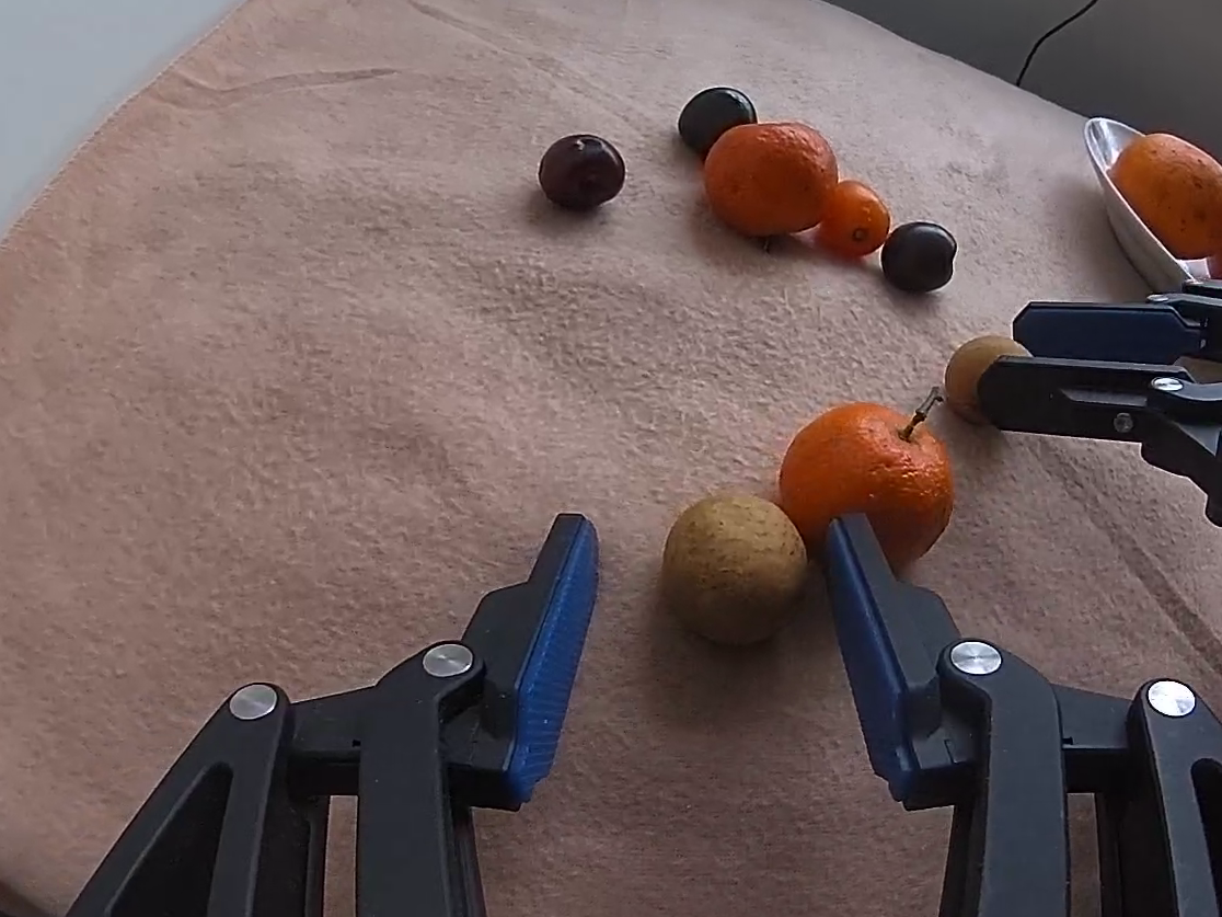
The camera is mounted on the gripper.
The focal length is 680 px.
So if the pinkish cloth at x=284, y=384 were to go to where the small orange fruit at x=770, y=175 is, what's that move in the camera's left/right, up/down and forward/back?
10.9 cm right, 5.8 cm up, 6.3 cm forward
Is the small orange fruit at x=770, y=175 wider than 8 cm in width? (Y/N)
N
